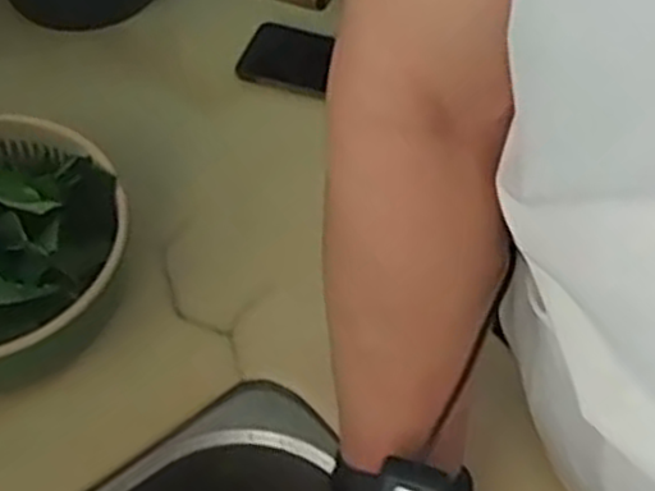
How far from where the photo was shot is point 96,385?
2.037 feet

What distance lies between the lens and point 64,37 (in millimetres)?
838

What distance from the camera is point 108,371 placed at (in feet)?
2.053

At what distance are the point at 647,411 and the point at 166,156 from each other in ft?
1.526

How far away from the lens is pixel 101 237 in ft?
2.093

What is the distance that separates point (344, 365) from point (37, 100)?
1.429ft

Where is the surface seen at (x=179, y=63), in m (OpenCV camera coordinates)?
(-0.130, -0.160, 0.805)

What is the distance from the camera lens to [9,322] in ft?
1.847

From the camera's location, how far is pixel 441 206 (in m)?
0.423

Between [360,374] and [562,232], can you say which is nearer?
[562,232]

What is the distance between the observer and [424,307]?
0.434 m

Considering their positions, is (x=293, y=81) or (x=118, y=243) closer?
(x=118, y=243)

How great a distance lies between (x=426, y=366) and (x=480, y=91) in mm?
131

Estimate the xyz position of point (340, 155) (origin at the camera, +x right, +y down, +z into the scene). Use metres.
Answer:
(0.006, -0.040, 0.407)

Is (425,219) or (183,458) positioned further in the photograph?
(183,458)

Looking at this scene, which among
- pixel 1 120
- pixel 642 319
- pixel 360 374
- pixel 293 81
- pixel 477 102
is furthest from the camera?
pixel 293 81

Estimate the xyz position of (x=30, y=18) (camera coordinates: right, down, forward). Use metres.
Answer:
(-0.275, -0.210, 0.842)

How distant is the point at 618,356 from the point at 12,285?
0.362 metres

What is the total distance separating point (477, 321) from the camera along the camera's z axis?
1.445 feet

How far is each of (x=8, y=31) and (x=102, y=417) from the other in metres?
0.411

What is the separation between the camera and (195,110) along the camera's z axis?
2.524ft

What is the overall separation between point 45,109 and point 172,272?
0.201 meters

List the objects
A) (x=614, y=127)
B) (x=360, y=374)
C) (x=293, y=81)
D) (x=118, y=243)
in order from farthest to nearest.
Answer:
(x=293, y=81), (x=118, y=243), (x=360, y=374), (x=614, y=127)
